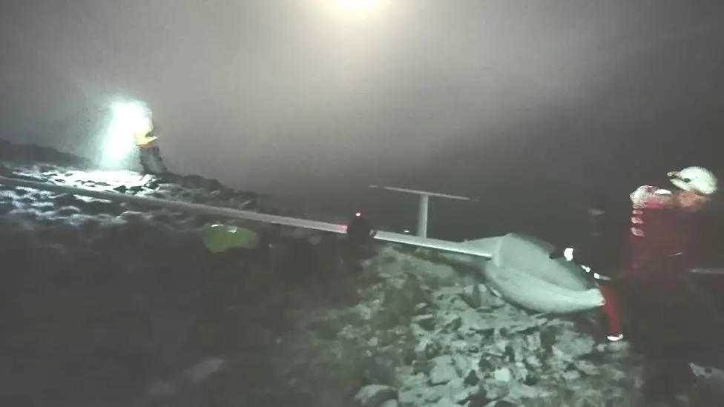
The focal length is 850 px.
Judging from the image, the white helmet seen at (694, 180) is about 27.0 centimeters long.
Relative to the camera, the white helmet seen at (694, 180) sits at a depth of 472.8 centimeters.
